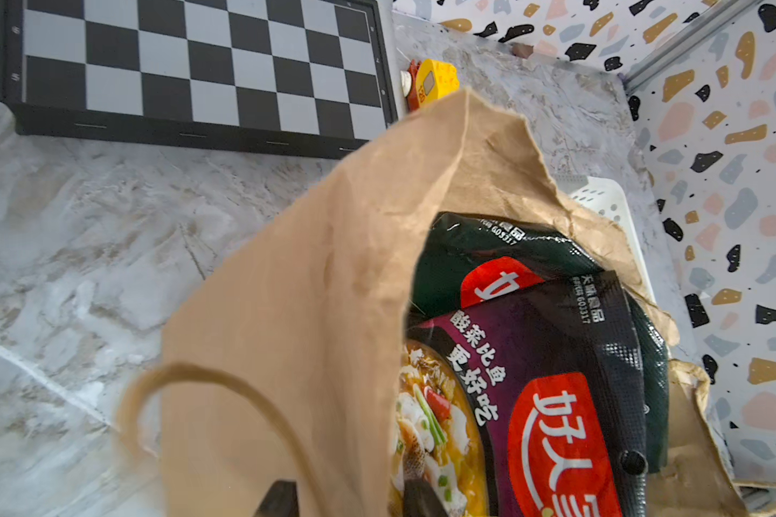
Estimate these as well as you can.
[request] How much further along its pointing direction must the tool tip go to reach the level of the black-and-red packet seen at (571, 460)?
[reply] About 5.3 cm along the axis.
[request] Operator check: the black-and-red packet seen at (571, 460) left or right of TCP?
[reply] Right, as far as I can tell.
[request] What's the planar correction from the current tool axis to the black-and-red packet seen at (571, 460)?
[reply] Shift 9.9 cm right and 5.2 cm down.
